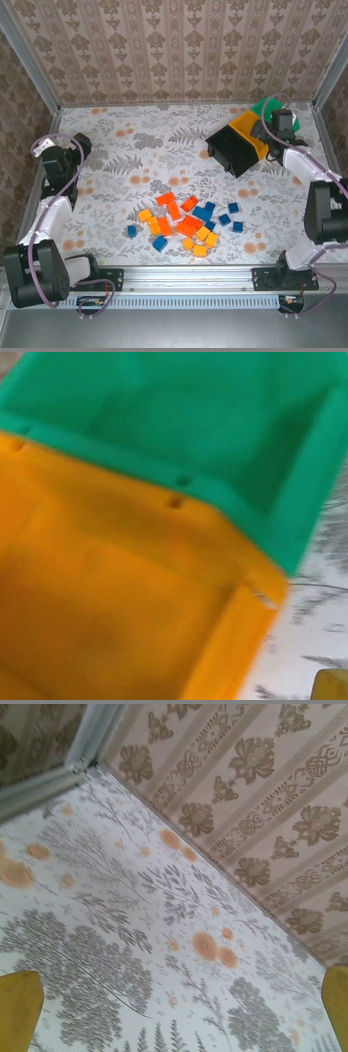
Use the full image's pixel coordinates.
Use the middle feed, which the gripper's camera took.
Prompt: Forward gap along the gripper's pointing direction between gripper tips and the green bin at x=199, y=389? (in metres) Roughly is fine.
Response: Around 0.23 metres.

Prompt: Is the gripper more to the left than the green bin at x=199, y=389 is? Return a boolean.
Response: True

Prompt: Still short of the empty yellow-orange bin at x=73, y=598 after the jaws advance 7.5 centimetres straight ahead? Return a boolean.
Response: True

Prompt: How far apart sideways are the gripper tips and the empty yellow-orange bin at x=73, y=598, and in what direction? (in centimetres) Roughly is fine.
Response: Left 3 centimetres.

